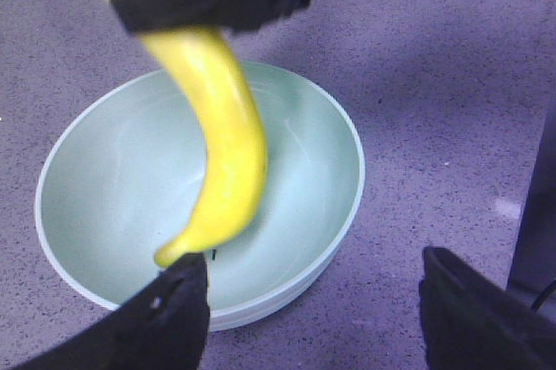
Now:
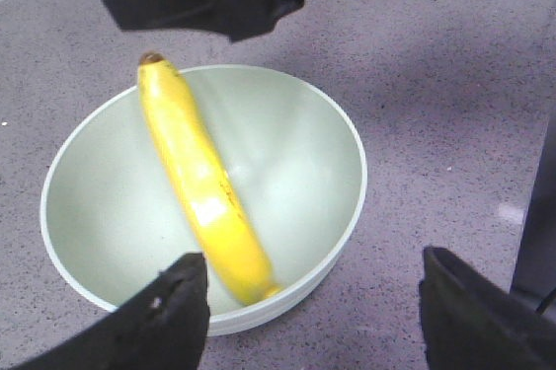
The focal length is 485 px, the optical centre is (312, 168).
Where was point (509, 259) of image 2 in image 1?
[505, 253]
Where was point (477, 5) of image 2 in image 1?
[474, 0]
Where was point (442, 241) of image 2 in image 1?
[439, 236]
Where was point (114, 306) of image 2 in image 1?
[111, 303]
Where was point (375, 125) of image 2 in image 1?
[372, 121]
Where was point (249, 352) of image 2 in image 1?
[246, 347]
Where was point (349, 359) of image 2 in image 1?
[346, 354]
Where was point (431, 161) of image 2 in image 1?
[428, 156]
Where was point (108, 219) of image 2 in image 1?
[103, 215]
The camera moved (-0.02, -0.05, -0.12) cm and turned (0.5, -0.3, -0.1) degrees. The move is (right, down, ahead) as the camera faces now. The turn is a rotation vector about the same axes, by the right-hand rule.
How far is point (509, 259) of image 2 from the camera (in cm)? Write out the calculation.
In image 1: (505, 253)
Lens distortion: small
Corrected for the turn = (505, 253) rotated by (-0.5, 0.3, 0.1) degrees = (508, 258)
Disparity in x = 508 - 509 = -1 px, too small to triangulate
Estimated depth ≈ 36.9 cm
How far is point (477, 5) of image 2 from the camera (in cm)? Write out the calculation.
In image 1: (474, 0)
Lens distortion: small
Corrected for the turn = (474, 0) rotated by (-0.5, 0.3, 0.1) degrees = (477, 5)
Disparity in x = 477 - 477 = 0 px, too small to triangulate
Estimated depth ≈ 57.9 cm
